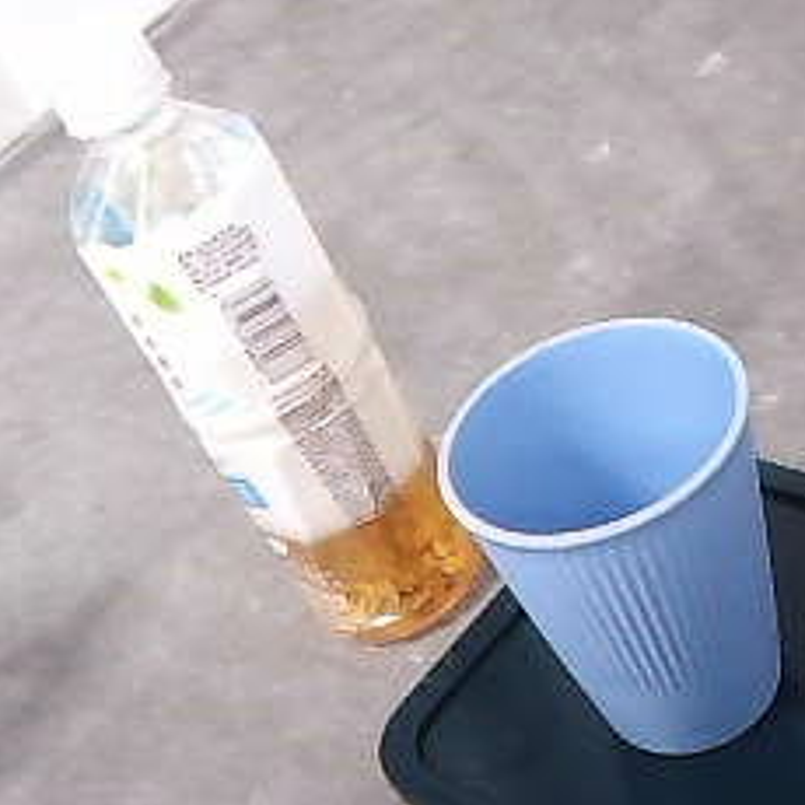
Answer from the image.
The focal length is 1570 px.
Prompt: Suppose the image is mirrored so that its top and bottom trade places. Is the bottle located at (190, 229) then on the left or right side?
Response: Left

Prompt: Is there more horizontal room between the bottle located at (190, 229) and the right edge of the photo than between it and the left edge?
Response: Yes

